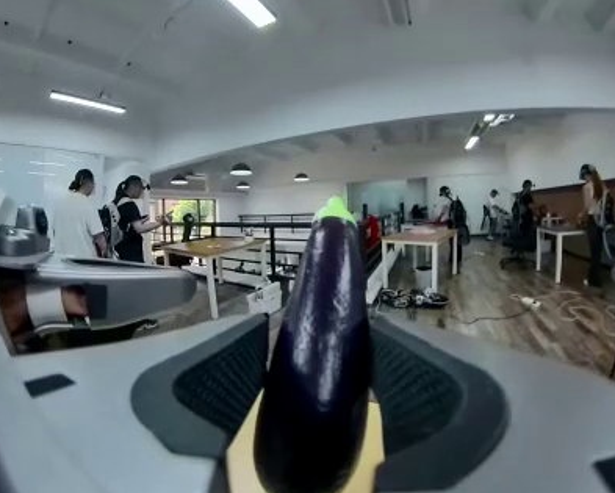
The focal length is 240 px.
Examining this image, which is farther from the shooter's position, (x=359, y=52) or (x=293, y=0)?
(x=359, y=52)

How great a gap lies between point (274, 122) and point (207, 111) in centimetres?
156.2

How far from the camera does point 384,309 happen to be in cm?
260.9

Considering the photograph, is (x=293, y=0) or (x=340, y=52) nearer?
(x=293, y=0)

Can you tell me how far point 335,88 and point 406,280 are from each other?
9.895 feet

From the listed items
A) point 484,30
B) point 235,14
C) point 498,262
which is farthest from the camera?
point 498,262

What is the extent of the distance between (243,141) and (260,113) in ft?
1.641

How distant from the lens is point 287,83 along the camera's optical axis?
2805mm

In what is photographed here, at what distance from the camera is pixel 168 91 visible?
380.4 centimetres

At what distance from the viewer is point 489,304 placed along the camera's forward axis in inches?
92.11

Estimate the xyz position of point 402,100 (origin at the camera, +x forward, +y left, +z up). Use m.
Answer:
(2.201, -1.080, 1.613)

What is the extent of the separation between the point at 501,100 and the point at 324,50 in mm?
2310

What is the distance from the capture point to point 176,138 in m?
4.021

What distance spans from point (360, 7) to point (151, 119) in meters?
4.714

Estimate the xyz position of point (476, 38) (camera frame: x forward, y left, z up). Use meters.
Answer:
(1.648, -1.945, 2.294)

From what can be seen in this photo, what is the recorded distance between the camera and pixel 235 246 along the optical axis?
2.802 m

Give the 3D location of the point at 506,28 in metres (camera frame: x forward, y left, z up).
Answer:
(1.446, -2.308, 2.391)

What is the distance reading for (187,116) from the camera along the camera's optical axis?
3809 millimetres

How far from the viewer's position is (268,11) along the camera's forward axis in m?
1.336

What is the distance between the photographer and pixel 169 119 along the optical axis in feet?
13.378

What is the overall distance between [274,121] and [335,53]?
4.109ft

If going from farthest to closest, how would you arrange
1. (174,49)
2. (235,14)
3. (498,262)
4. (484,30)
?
(498,262)
(174,49)
(235,14)
(484,30)
